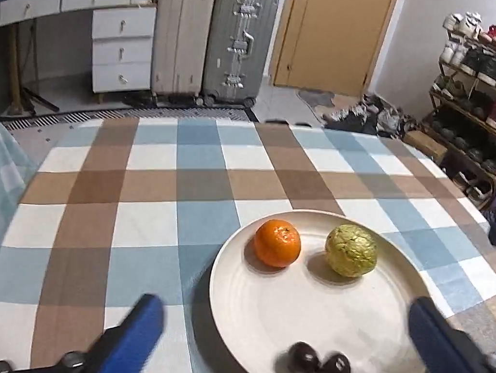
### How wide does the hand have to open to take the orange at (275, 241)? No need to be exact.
My estimate is 4 centimeters.

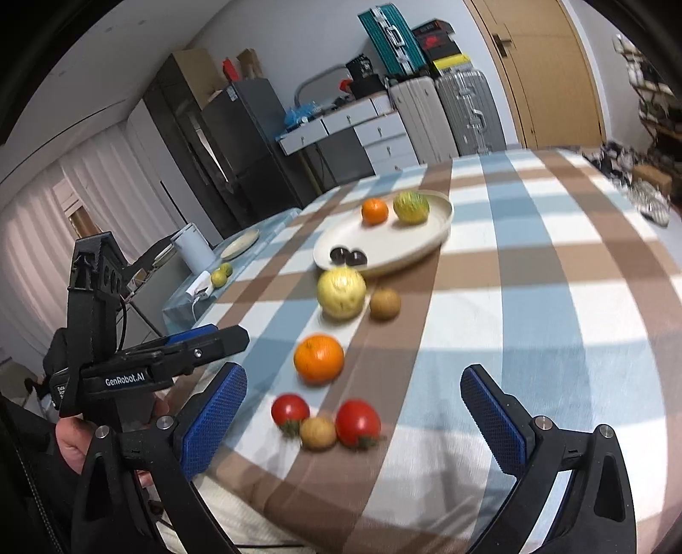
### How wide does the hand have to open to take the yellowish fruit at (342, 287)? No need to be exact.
My estimate is 5 centimeters.

